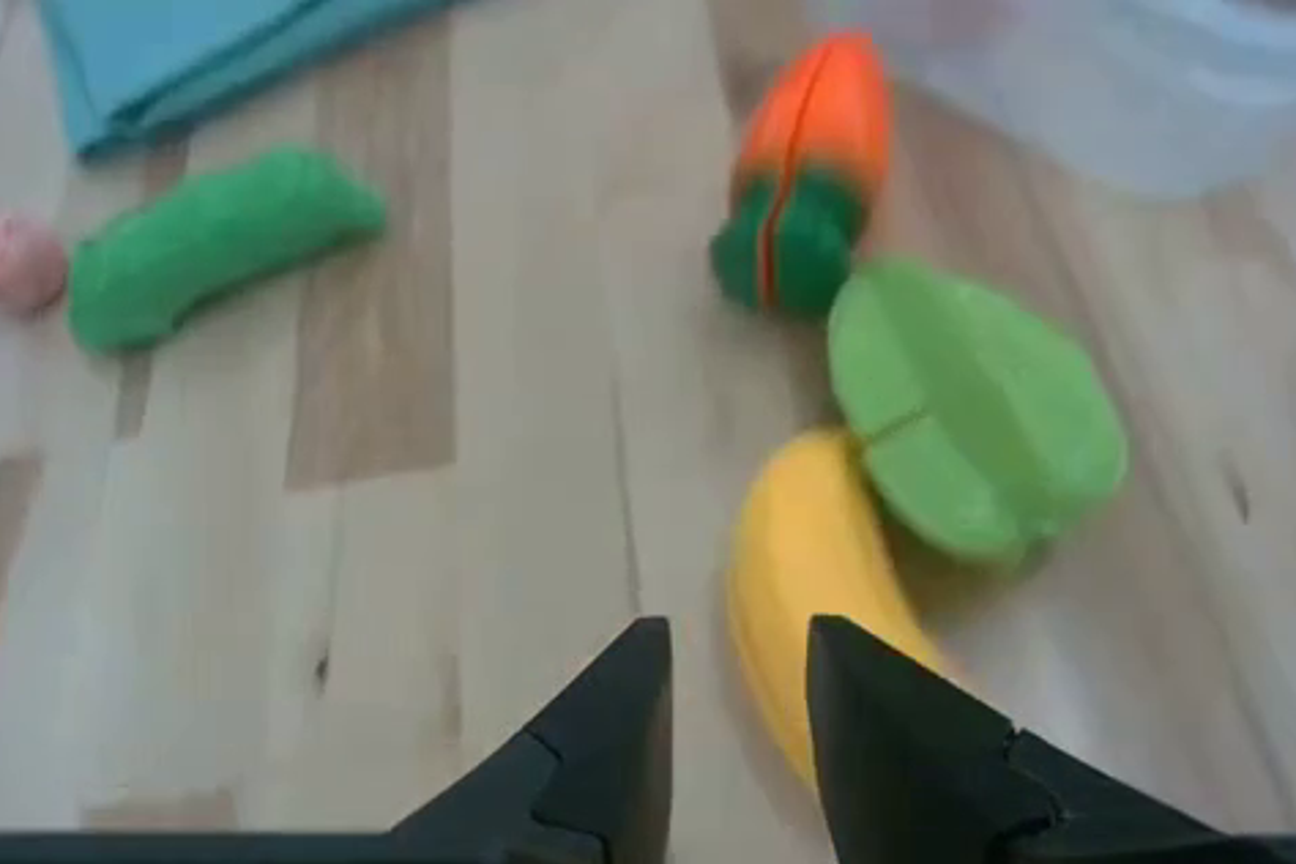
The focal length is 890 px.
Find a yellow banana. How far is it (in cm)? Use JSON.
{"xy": [813, 570], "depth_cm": 17.3}
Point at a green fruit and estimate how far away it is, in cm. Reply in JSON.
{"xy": [972, 397], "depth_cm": 17.9}
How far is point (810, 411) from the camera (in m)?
0.222
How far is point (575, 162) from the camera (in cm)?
26.9
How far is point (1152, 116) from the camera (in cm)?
20.9
